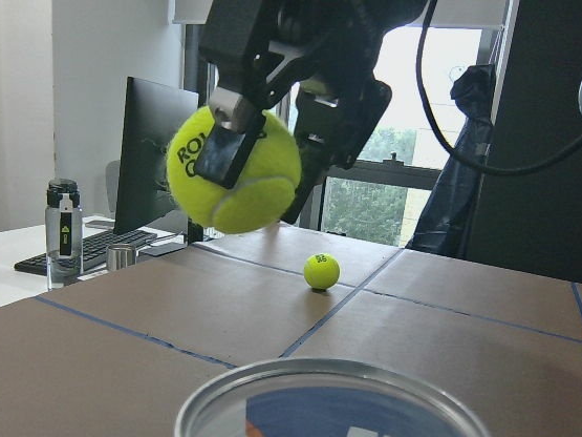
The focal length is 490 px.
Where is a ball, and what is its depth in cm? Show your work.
Position in the image: (321, 268)
Endpoints: (303, 271), (339, 271)
Apparent span = 339 - 303 = 36 px
Real span: about 6.5 cm
Depth = focal length * real span / apparent span = 490 * 6.5 / 36 = 88.5 cm
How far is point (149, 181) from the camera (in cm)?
109.1
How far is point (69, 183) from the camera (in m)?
0.967
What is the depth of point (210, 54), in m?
0.285
